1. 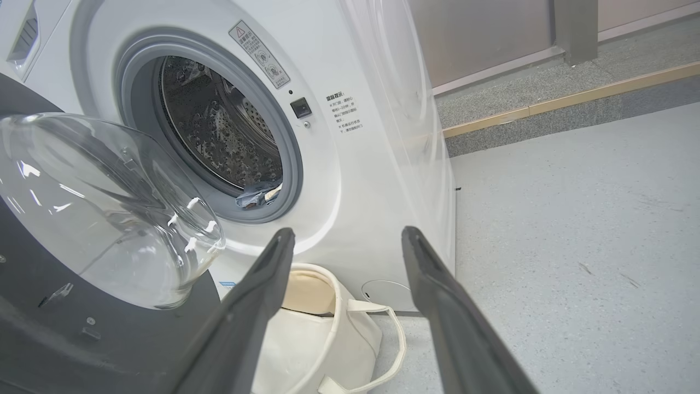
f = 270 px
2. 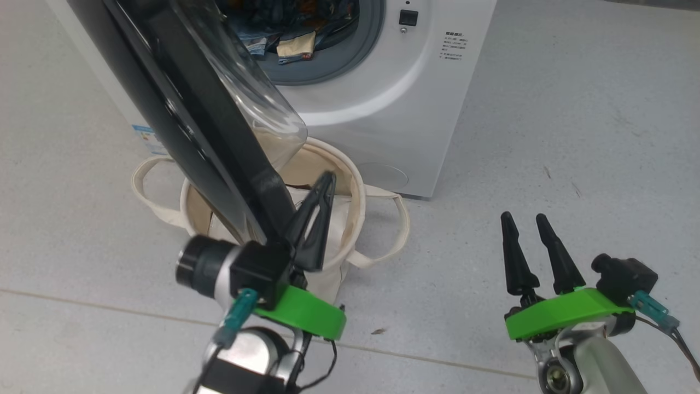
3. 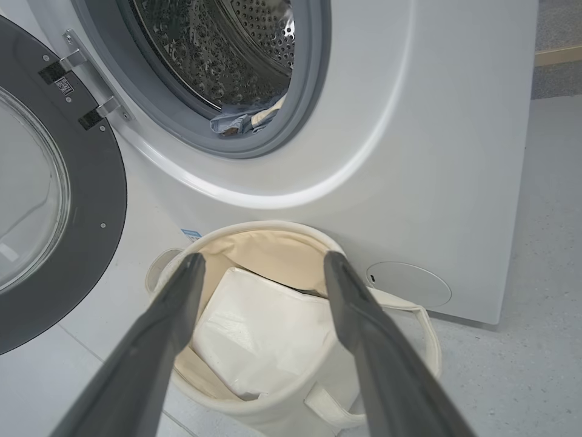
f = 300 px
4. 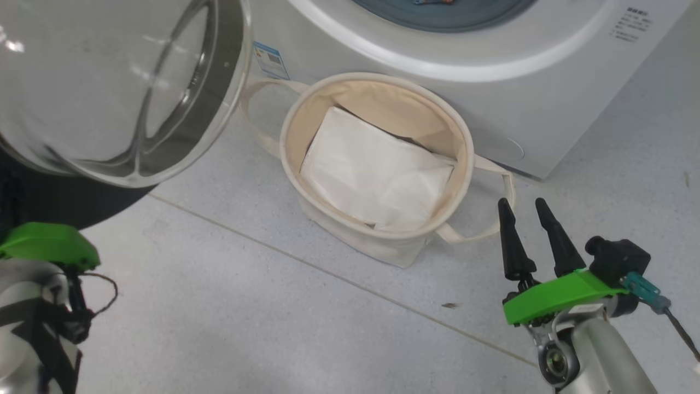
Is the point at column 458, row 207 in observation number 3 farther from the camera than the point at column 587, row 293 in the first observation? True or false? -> false
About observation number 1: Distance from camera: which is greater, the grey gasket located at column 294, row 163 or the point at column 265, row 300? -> the grey gasket located at column 294, row 163
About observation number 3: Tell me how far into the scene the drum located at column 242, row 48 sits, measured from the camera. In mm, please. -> 659 mm
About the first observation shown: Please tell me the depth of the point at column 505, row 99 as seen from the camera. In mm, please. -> 947 mm
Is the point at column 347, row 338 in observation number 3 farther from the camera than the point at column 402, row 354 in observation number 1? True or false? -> false
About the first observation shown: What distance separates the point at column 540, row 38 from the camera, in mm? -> 1000 mm
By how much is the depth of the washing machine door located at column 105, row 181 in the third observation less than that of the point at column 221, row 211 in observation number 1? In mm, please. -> 106 mm
